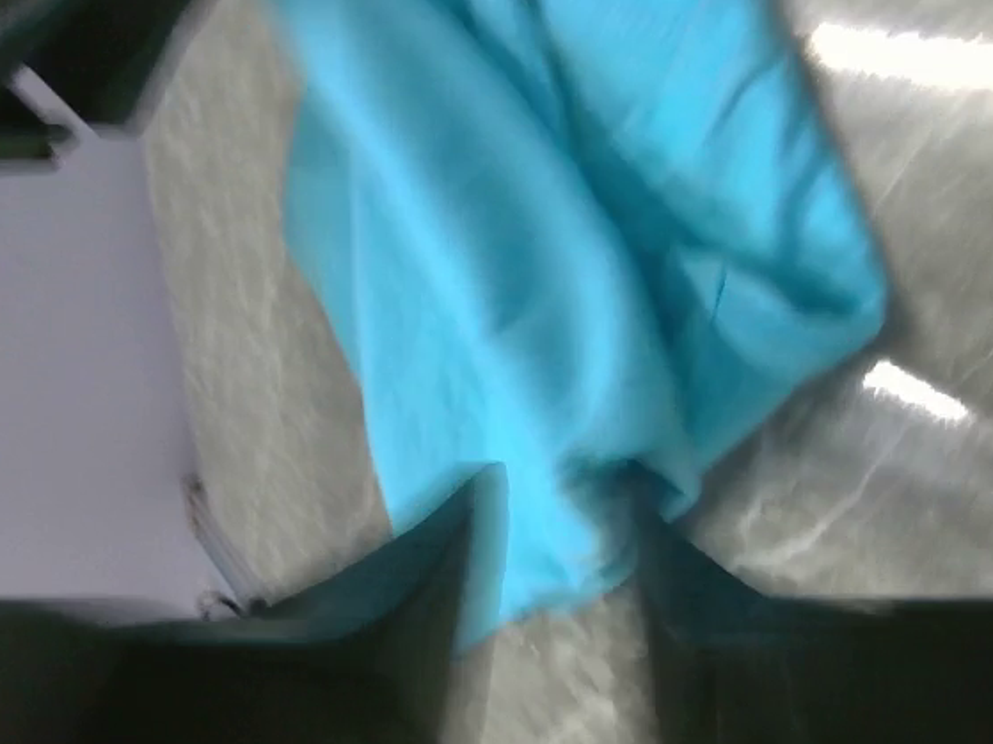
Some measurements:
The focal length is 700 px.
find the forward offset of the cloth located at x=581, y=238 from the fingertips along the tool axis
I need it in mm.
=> 68 mm.
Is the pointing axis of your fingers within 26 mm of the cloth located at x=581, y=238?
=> Yes.
